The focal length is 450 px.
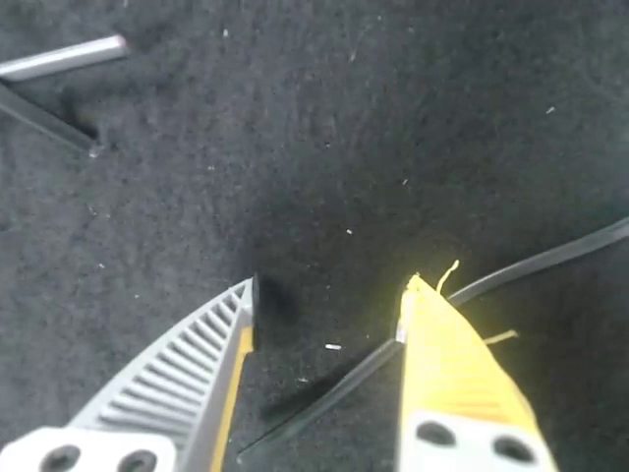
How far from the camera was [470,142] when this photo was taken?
12.0cm

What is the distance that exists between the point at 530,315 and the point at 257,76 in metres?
0.10

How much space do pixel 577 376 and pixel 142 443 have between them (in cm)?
12.3

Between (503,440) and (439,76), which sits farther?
(439,76)

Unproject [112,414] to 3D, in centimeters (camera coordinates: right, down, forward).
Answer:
(-3.4, 3.3, 7.9)

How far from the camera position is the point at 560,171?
0.12m

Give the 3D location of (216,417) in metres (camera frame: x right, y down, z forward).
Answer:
(-0.016, 0.036, 0.086)

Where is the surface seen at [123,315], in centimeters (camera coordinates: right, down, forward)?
(-5.0, 2.3, 12.4)

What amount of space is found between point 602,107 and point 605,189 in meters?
0.02

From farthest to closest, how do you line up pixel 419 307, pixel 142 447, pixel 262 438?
pixel 262 438
pixel 419 307
pixel 142 447

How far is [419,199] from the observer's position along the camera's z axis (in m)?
0.12

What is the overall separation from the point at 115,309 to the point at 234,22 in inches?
3.24

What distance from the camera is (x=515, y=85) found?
11.8cm

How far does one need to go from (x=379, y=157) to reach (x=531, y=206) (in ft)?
0.14

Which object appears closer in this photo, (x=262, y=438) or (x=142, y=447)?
(x=142, y=447)

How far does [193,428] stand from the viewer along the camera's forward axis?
0.08 m

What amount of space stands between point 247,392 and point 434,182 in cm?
7.9

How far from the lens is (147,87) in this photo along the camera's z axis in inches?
4.52

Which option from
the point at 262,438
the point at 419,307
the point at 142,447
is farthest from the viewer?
the point at 262,438

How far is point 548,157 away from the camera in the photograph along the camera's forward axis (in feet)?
0.40

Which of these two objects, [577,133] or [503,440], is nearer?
[503,440]

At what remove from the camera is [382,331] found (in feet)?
0.42

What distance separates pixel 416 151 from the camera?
119mm
